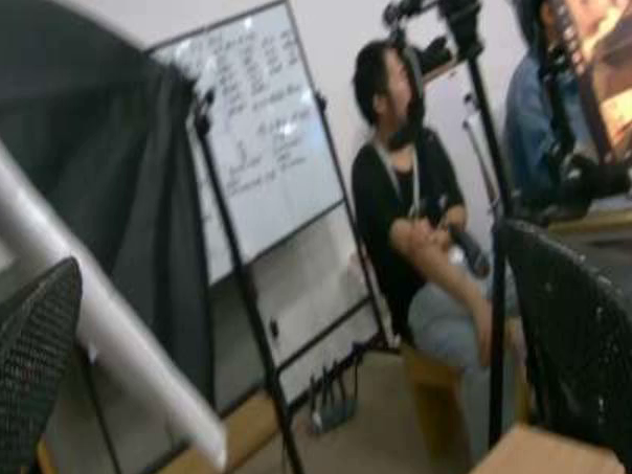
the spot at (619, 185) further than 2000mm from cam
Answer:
no
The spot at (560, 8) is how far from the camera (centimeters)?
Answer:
Roughly 91.6cm.
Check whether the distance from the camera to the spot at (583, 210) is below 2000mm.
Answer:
yes
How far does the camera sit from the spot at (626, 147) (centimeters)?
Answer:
Looks like 94.4cm.
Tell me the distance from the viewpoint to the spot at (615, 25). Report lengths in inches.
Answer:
The camera is 35.5in from the spot at (615, 25).
